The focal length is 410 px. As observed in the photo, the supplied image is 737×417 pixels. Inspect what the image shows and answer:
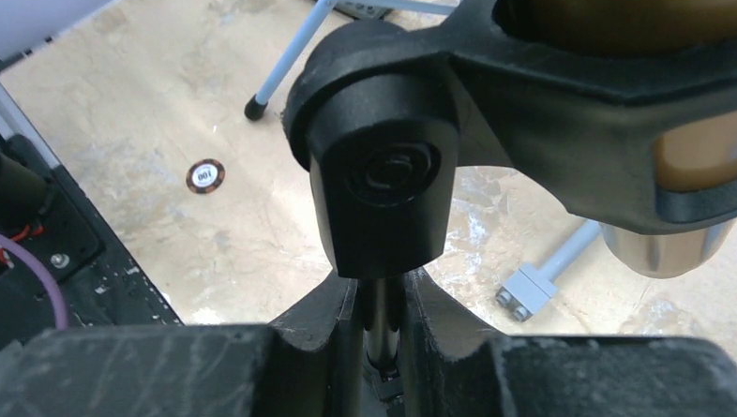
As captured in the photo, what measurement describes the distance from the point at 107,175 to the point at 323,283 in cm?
42.4

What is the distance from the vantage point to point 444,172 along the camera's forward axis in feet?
0.224

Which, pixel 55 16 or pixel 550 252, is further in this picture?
pixel 55 16

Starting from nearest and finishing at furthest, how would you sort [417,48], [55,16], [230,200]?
[417,48]
[230,200]
[55,16]

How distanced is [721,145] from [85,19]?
0.705 meters

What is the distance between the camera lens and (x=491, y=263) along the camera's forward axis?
34.9 cm

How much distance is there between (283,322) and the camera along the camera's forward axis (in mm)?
84

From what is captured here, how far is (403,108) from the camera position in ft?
0.197

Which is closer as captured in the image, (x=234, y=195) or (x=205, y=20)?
(x=234, y=195)

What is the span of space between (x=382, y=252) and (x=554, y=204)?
331 millimetres

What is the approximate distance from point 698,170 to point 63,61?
66.3 cm

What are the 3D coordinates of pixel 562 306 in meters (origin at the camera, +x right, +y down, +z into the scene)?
(0.159, 0.081, 0.327)

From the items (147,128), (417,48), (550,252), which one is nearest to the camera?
(417,48)

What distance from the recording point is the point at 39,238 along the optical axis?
40.5 cm

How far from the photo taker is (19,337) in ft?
1.196

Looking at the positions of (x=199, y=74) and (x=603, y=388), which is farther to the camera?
(x=199, y=74)

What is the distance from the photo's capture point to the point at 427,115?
0.060 metres

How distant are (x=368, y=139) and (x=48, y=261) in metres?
0.454

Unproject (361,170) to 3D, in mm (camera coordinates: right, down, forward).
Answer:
(-1, -6, 65)

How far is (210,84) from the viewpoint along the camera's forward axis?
1.568 ft

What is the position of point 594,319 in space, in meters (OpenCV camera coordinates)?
(0.182, 0.090, 0.320)

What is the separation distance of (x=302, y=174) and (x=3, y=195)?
0.858ft

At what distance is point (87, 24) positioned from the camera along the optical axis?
1.808 feet
